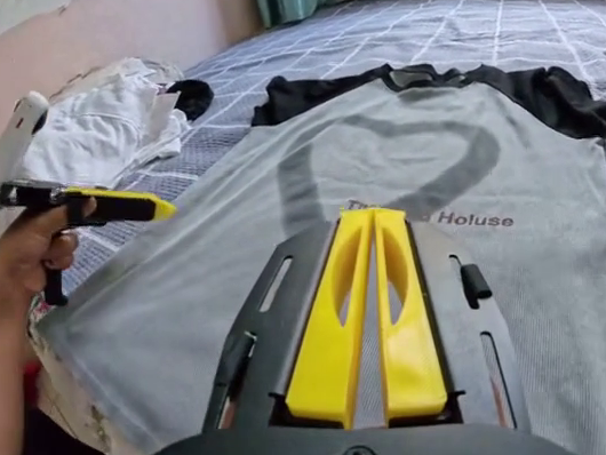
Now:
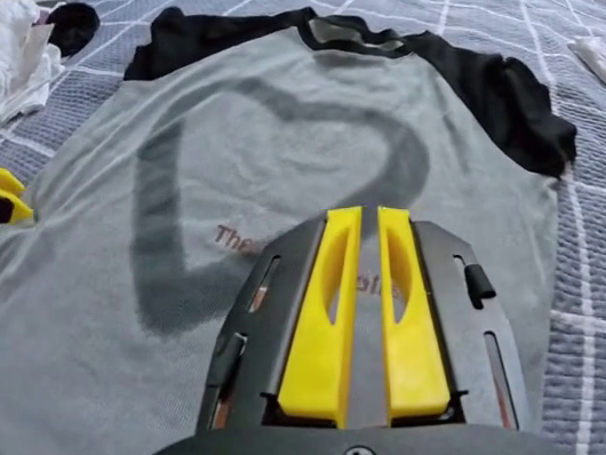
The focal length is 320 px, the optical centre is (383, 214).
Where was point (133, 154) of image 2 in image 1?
[274, 168]
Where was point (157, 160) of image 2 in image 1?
[294, 169]
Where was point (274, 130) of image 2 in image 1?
[380, 143]
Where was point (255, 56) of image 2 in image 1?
[353, 102]
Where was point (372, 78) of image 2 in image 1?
[446, 102]
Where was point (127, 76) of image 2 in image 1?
[253, 124]
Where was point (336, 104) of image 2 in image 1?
[423, 122]
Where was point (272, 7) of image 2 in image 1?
[357, 69]
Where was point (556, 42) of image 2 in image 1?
[593, 53]
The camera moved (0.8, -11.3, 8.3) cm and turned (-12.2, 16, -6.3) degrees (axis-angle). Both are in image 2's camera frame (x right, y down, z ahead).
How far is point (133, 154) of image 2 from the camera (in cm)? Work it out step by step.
Same point in image 1: (274, 168)
Lens distortion: too large to triangulate
Estimated depth ≈ 27.9 cm
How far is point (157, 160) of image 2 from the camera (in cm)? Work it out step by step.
Same point in image 1: (294, 169)
Lens distortion: too large to triangulate
Estimated depth ≈ 28.0 cm
